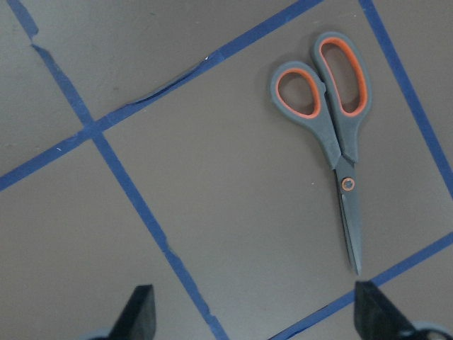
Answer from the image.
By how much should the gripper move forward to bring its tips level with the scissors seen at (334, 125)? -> That'd be 115 millimetres.
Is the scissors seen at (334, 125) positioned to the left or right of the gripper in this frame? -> Easy: right.
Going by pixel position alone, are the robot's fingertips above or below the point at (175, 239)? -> The robot's fingertips appear below the point at (175, 239) in the picture.
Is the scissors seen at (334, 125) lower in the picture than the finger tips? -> No.
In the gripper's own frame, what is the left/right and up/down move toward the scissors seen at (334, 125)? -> Shift 73 millimetres to the right and 83 millimetres up.
